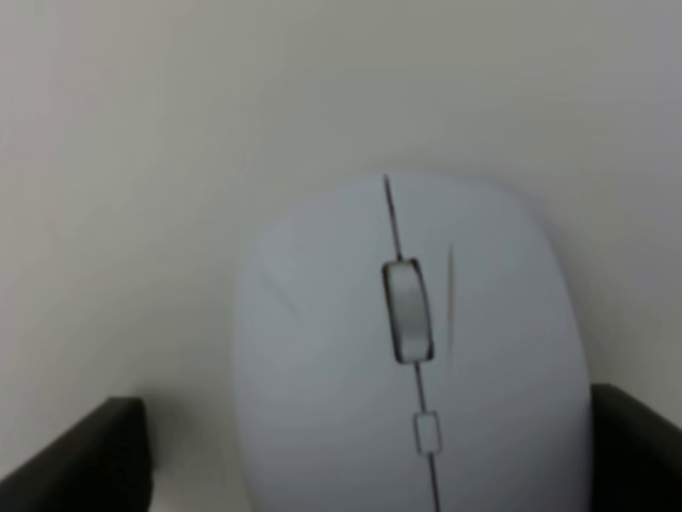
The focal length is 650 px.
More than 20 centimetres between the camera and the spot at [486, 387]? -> No.
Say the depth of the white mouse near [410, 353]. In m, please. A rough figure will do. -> ~0.10 metres.
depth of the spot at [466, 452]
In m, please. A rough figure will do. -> ~0.10 metres.
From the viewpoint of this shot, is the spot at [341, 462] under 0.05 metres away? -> No.
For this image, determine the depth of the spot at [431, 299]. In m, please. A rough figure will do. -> ~0.10 metres.
